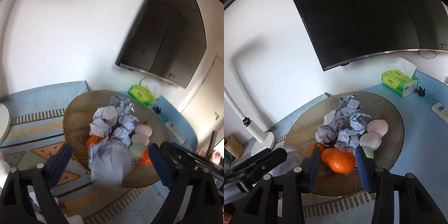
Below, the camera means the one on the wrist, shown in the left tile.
the ribbed golden bowl at (76, 119) depth: 23 cm.
relative depth the point at (161, 124) wrt the point at (44, 148): 11 cm.
the point at (144, 35) range from camera: 22 cm.
the point at (61, 87) or the point at (107, 68) farther away: The point at (107, 68).
the point at (50, 173) depth from viewpoint: 6 cm.
depth at the point at (66, 40): 22 cm.
dist the ribbed golden bowl at (76, 119) to the point at (61, 87): 15 cm.
